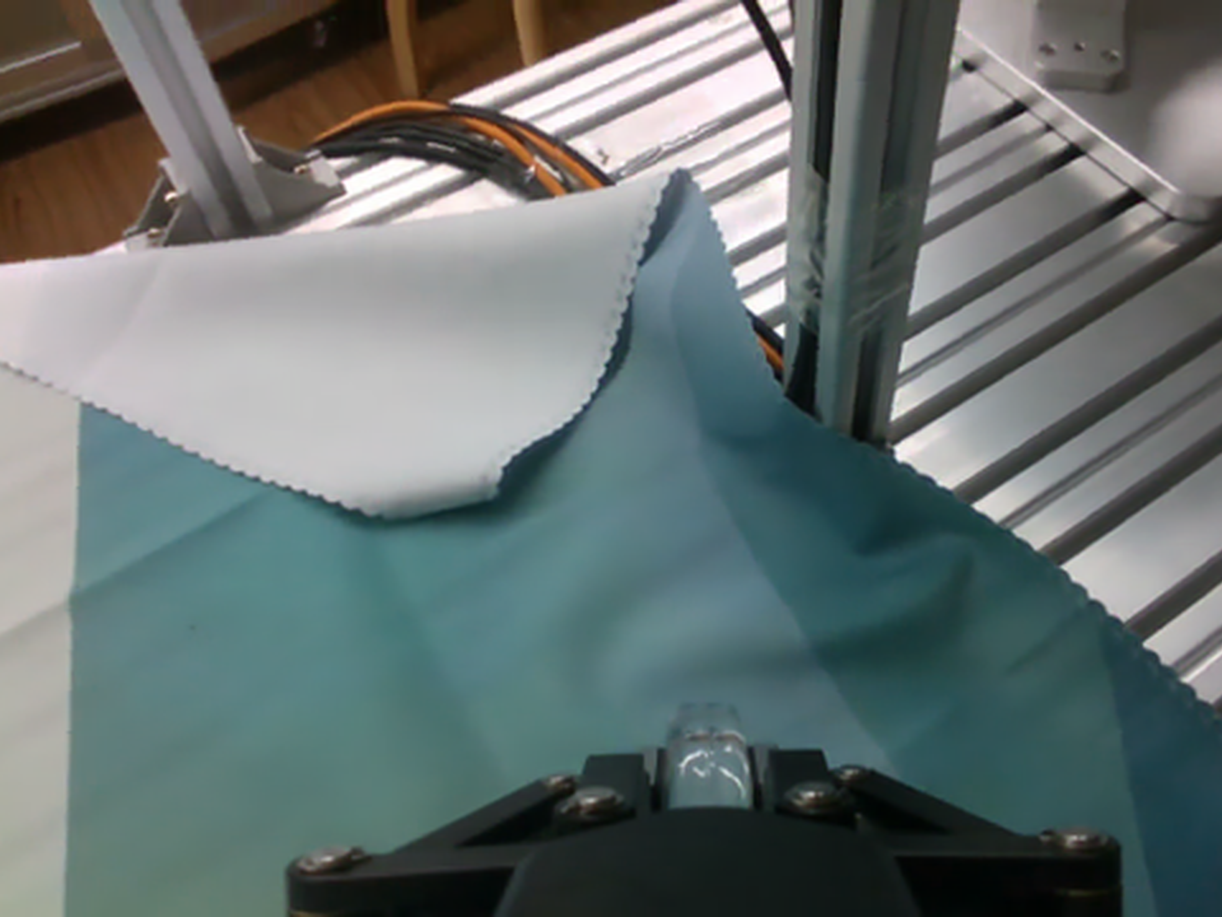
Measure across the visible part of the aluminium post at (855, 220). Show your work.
Actual size ≈ 4.0 cm
Endpoints: (789, 219), (924, 223)
Size in the image = √((924 − 789)² + (223 − 219)²) = 135 px
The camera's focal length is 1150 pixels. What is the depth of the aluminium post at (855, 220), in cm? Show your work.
Depth = focal length × actual size ÷ size in the image = 1150 × 4.0 ÷ 135 = 34.1 cm
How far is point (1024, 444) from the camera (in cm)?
47.8
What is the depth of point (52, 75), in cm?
169.1
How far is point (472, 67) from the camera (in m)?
1.867
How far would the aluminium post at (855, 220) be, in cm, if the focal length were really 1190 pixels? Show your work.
Depth = focal length × actual size ÷ size in the image = 1190 × 4.0 ÷ 135 = 35.3 cm
